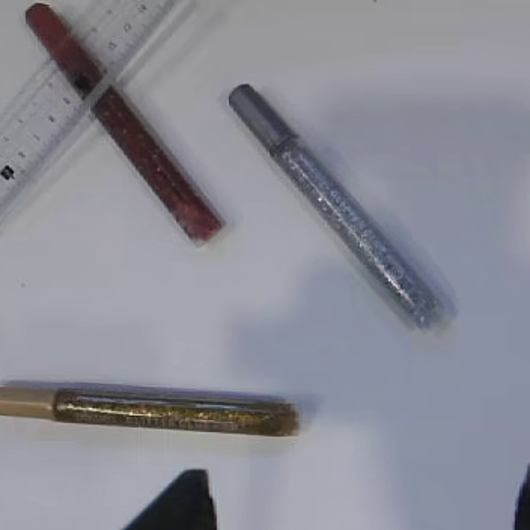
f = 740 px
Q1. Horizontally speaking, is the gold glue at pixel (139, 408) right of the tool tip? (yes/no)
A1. no

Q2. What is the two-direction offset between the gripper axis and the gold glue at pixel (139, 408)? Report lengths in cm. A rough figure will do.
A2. The sideways and vertical offset from the gripper's axis to the gold glue at pixel (139, 408) is 9 cm to the left and 8 cm down.

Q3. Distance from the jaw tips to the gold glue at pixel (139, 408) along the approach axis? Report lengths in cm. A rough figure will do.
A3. The fingertips would come level with the gold glue at pixel (139, 408) after a forward move of 16 cm.

